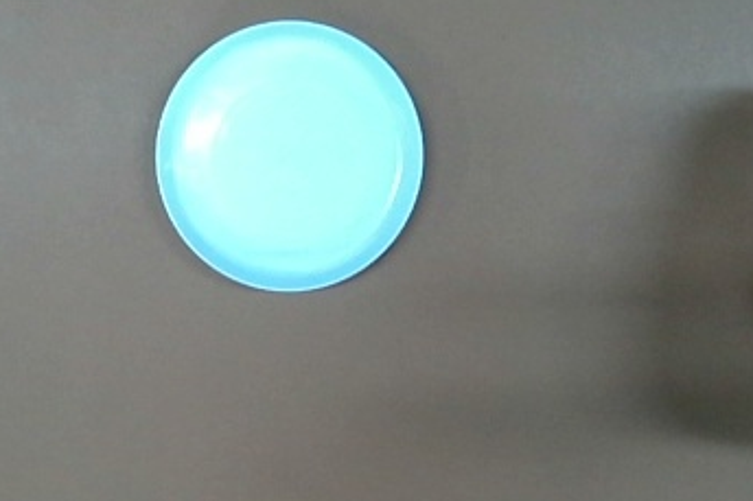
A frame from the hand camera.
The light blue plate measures 185 mm across.
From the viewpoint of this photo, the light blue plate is 598 mm away.
